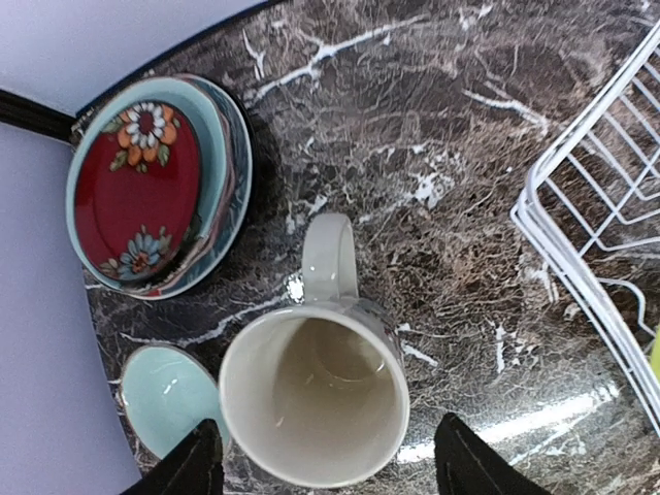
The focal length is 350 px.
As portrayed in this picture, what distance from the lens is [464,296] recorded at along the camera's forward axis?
0.263 metres

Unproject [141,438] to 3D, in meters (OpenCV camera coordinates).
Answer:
(-0.165, 0.175, 0.265)

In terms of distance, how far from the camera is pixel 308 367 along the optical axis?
269mm

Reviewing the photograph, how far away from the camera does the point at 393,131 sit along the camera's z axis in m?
0.281

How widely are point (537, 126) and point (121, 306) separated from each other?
17.77 inches

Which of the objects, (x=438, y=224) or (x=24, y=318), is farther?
(x=24, y=318)

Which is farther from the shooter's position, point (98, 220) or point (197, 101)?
point (98, 220)

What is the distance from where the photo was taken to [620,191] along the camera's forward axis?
0.228m

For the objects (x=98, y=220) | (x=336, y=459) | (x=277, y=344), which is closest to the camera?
(x=336, y=459)

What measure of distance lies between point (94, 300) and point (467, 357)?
40.3 centimetres

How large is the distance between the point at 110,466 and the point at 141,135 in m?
0.400

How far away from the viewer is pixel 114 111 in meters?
0.281

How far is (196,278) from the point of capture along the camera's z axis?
0.917ft

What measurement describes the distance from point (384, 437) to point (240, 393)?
76 millimetres

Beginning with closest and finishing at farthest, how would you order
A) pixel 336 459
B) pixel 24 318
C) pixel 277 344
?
pixel 336 459 < pixel 277 344 < pixel 24 318

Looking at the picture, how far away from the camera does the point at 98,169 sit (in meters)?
0.289

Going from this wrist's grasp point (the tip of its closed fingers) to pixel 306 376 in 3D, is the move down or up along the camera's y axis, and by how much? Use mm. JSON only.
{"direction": "down", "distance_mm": 42}

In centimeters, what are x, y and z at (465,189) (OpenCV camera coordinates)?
(11.5, -4.8, 26.5)

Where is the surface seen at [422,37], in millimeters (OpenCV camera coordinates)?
(93, -194, 276)

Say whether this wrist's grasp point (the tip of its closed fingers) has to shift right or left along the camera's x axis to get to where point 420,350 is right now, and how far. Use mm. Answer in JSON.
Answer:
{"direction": "right", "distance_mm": 77}

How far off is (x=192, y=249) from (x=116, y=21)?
287 mm

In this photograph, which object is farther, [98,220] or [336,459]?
[98,220]

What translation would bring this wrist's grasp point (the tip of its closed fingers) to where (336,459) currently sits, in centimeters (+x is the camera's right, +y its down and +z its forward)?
(0.5, 5.4, 6.8)

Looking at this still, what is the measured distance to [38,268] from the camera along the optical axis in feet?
1.138

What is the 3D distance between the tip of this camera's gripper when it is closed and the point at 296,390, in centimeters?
14.7

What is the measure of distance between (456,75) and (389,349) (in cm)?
24.6

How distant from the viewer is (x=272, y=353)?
205 mm
